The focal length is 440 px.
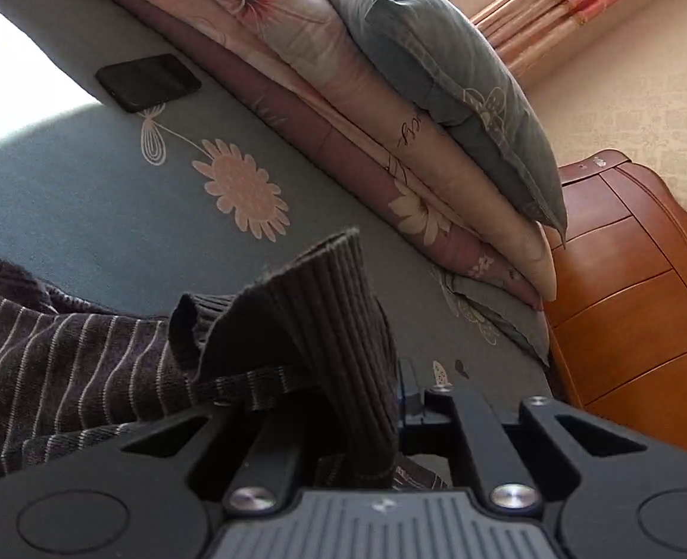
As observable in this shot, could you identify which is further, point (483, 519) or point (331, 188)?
point (331, 188)

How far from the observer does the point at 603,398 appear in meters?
0.901

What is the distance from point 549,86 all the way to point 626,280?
1389 millimetres

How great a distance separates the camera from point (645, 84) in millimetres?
1458

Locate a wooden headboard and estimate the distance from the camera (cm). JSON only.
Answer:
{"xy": [686, 338], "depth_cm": 84.4}

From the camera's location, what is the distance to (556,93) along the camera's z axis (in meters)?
1.891

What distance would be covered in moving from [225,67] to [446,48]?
32.4 cm

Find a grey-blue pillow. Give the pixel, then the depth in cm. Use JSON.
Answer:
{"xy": [436, 63], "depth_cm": 56.4}

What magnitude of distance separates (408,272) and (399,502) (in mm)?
710

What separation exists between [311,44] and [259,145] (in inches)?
6.49

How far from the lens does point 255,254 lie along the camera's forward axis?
1.548 ft

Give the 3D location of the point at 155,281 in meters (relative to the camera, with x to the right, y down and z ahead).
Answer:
(-0.157, 0.003, 0.346)

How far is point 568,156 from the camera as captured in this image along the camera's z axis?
1640 millimetres

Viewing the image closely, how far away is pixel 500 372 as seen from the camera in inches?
32.31

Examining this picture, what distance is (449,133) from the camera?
0.727 m

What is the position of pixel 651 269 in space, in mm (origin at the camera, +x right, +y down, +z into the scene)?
(853, -22, 1022)

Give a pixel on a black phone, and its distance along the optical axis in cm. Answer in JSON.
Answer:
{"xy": [147, 81], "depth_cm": 46.9}

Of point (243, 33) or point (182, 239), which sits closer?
point (182, 239)

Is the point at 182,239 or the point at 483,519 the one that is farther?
the point at 182,239

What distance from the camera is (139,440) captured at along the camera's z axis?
7.6 centimetres

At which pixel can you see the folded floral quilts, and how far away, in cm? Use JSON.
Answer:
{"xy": [281, 10], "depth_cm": 53.7}
